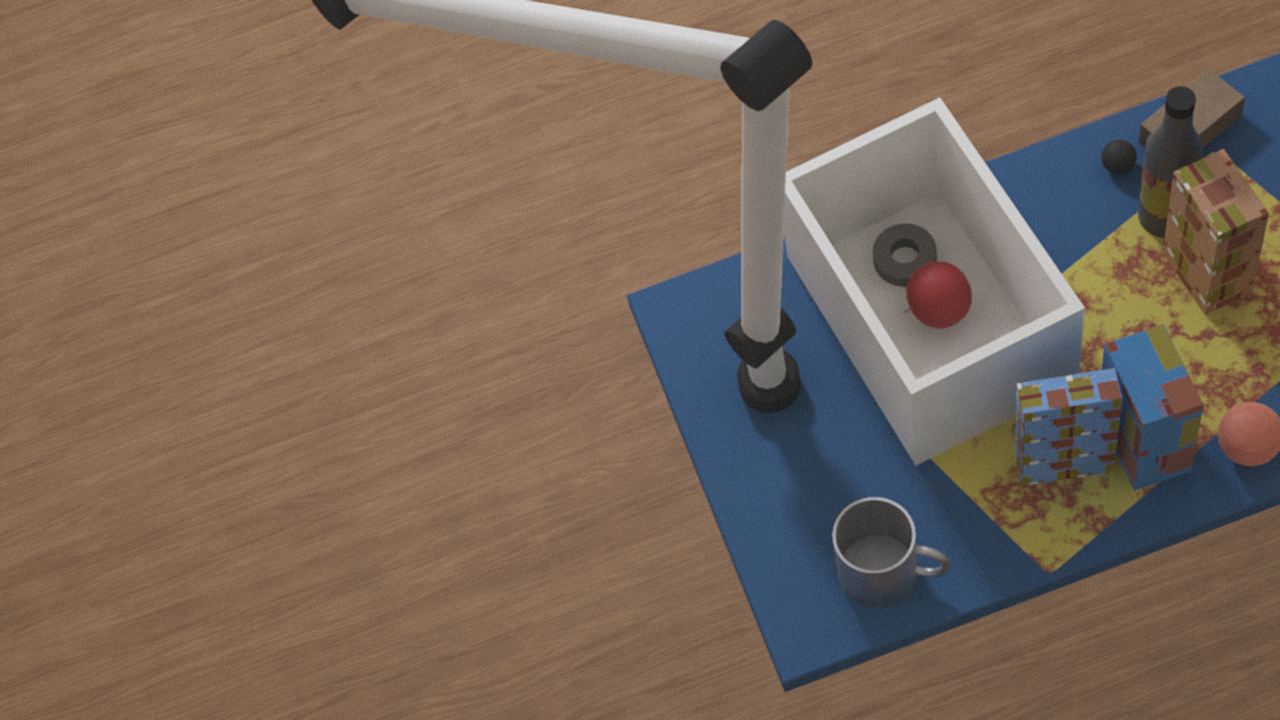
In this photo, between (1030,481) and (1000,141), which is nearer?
(1030,481)

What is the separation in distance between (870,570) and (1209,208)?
20.33 inches

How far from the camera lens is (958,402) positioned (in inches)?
92.30

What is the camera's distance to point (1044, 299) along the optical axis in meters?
2.37

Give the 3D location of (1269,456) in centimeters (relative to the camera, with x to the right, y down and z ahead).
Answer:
(65.2, 10.0, 233.6)

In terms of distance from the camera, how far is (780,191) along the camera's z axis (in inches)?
80.58

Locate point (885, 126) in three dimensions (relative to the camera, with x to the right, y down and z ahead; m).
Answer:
(0.265, -0.252, 2.431)

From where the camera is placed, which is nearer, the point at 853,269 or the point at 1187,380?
the point at 1187,380

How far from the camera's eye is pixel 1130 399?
2.26 m

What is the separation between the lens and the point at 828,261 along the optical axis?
2362 mm

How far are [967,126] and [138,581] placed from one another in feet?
4.87

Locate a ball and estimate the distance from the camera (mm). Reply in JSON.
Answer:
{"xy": [1250, 434], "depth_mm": 2323}

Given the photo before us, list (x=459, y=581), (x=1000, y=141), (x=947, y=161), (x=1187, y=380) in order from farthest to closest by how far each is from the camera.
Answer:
(x=1000, y=141), (x=459, y=581), (x=947, y=161), (x=1187, y=380)

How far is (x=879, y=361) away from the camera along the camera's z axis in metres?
2.35

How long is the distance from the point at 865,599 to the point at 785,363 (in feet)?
0.93

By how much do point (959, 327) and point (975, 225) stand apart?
11.4 centimetres

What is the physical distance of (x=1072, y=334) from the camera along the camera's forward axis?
2.34 meters

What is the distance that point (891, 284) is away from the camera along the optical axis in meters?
2.53
